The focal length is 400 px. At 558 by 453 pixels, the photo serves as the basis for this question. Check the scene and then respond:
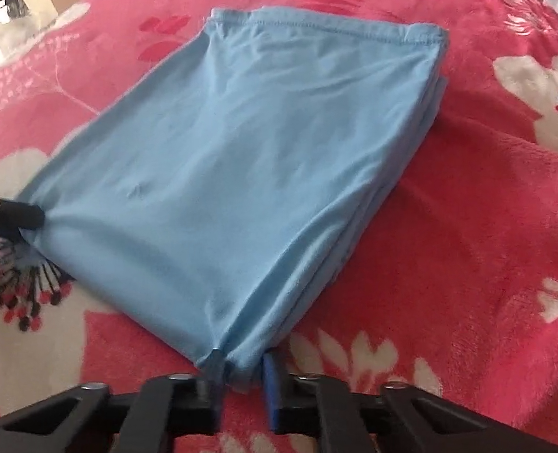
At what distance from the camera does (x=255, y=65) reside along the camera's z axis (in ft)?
0.950

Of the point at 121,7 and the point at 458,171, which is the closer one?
the point at 458,171

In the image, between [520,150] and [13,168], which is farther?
[13,168]

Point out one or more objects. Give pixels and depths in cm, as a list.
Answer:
- light blue garment (247, 154): 23.6 cm

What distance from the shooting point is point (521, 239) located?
0.193 meters

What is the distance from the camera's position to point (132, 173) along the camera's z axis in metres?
0.257

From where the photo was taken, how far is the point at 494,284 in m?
0.183

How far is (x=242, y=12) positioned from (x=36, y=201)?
25.0cm

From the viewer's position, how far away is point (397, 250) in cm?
20.2

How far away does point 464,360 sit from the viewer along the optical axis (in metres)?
0.163

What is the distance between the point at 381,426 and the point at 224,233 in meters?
0.149

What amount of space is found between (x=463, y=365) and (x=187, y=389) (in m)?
0.133

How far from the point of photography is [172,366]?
186 mm

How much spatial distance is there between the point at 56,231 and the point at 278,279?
0.561 ft

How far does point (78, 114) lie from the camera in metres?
0.339

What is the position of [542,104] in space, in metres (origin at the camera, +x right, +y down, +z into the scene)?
(0.223, -0.108, 0.270)

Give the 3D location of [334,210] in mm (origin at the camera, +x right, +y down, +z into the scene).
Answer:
(24, -7, 170)

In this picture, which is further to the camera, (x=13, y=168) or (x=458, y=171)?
(x=13, y=168)
